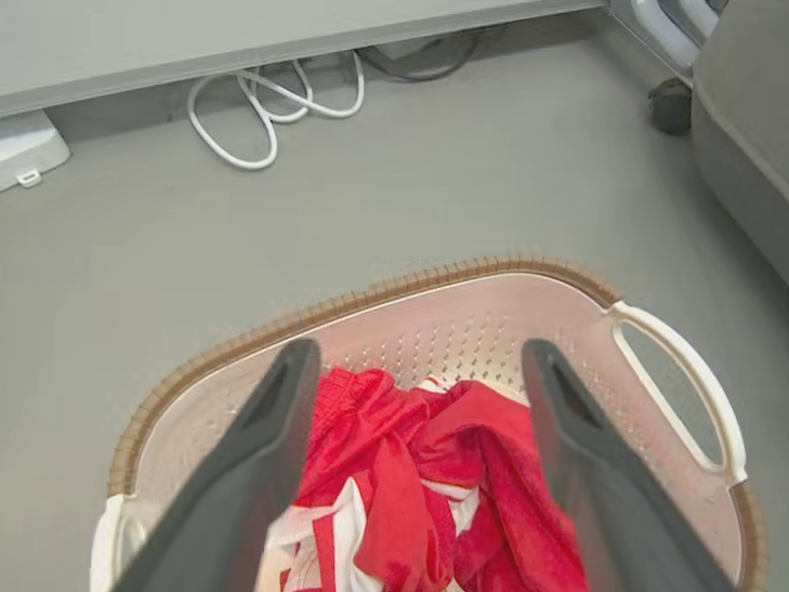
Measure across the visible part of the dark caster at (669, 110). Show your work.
Actual size ~ 6.3 cm
Edges: (669, 79), (669, 134)
Size in pixels = 134 - 79 = 55 px
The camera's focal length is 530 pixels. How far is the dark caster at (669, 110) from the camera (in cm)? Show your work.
Depth = focal length * actual size / size in pixels = 530 * 6.3 / 55 = 60.7 cm
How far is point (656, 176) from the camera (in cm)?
59.4
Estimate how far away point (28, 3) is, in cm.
40.5
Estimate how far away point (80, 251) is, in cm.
47.4
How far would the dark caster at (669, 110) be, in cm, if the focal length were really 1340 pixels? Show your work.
Depth = focal length * actual size / size in pixels = 1340 * 6.3 / 55 = 153.5 cm
